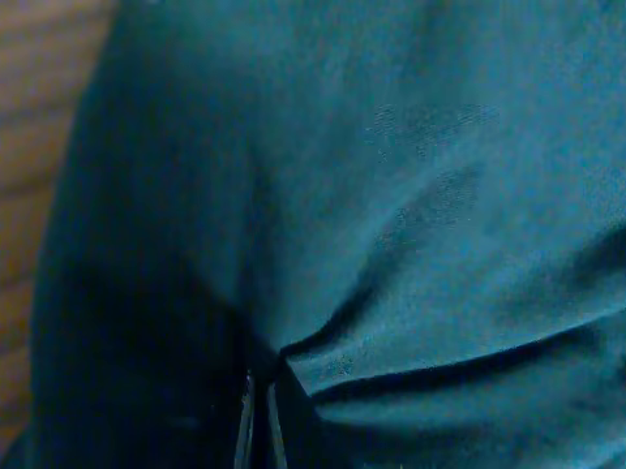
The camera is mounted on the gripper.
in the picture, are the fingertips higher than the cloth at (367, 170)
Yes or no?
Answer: No.
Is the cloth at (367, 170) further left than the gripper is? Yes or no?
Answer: No
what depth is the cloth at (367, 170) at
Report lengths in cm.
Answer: Approximately 11 cm.
